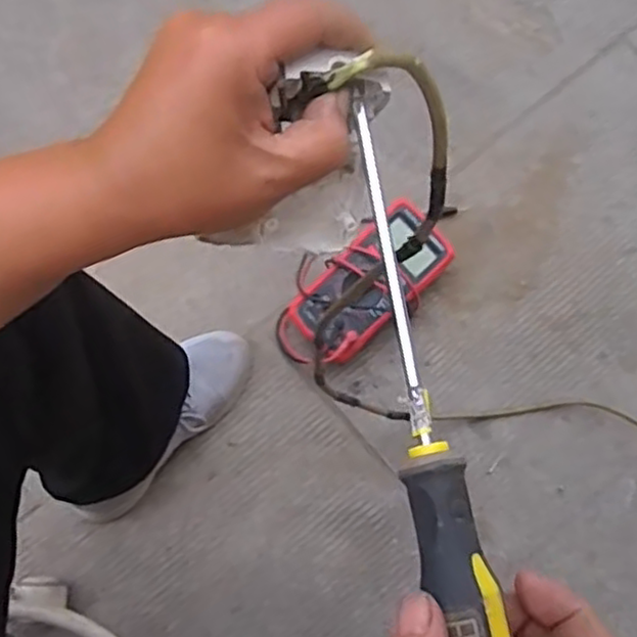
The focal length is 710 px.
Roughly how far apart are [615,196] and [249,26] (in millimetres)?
707

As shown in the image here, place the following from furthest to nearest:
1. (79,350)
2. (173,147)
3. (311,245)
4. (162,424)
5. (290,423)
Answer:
1. (290,423)
2. (162,424)
3. (79,350)
4. (311,245)
5. (173,147)

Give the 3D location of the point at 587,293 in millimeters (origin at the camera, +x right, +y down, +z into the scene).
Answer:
(320, -29, 828)

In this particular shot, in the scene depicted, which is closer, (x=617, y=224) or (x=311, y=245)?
(x=311, y=245)

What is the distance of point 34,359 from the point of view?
1.601 feet

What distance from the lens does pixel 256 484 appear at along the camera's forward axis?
0.780 metres

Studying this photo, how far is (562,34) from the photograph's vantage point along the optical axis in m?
0.945

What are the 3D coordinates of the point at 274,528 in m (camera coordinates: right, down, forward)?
(-0.048, 0.229, 0.764)

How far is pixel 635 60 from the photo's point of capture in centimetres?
92.0

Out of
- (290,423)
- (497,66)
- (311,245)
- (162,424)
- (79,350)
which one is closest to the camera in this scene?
(311,245)

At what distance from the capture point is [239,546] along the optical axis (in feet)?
2.491

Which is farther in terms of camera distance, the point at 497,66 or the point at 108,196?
the point at 497,66

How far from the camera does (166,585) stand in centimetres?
74.9

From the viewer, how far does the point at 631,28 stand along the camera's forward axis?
93.7cm

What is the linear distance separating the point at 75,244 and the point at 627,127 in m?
0.794

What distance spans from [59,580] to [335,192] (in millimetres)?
583

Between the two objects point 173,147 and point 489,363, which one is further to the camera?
point 489,363

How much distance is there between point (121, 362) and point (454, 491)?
43.1 cm

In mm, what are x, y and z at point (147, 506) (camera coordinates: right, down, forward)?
(-185, 206, 779)

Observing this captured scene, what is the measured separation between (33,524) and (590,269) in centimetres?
69.8

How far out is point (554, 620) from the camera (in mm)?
249

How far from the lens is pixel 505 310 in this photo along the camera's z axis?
2.706ft

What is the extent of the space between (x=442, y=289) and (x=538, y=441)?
0.683 ft
